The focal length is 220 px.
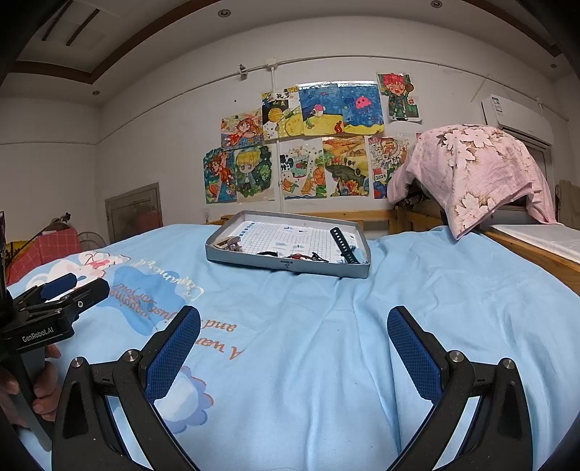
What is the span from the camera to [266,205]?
138.3cm

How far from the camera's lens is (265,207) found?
1.39 meters

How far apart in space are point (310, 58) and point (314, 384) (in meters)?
1.66

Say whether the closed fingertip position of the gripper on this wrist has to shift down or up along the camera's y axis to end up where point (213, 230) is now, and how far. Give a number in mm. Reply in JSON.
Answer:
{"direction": "up", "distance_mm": 75}

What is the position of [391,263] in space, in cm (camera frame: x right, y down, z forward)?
(19.7, 3.7, 41.0)

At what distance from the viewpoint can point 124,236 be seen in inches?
69.53

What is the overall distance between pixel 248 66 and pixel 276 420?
5.843ft

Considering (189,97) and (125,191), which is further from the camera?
(125,191)

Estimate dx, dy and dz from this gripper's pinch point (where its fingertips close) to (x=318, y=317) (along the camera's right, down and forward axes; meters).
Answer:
(0.034, 0.061, 0.157)

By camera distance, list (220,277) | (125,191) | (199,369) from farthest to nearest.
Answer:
1. (125,191)
2. (220,277)
3. (199,369)

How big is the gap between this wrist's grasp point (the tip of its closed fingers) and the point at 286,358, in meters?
0.11

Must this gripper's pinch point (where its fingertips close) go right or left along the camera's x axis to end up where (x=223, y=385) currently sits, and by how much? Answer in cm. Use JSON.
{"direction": "left", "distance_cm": 6.4}

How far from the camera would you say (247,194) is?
1.39 metres

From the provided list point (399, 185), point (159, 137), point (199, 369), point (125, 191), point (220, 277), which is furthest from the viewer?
point (125, 191)

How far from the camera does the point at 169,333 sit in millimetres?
79

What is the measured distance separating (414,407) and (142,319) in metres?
0.34

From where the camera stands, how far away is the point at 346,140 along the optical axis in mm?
1192

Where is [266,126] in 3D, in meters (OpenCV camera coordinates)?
(-0.155, -0.747, 1.268)

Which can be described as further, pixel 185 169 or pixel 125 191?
pixel 125 191

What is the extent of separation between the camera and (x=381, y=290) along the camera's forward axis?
1.062ft

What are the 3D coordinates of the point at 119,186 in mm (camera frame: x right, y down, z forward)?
(-1695, -576, 1655)

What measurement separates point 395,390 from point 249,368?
0.454ft

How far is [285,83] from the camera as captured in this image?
117.9 cm

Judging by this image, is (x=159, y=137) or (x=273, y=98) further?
(x=159, y=137)

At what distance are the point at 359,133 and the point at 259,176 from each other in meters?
0.67

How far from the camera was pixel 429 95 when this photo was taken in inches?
39.02

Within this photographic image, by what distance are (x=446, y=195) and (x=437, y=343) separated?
0.59 metres
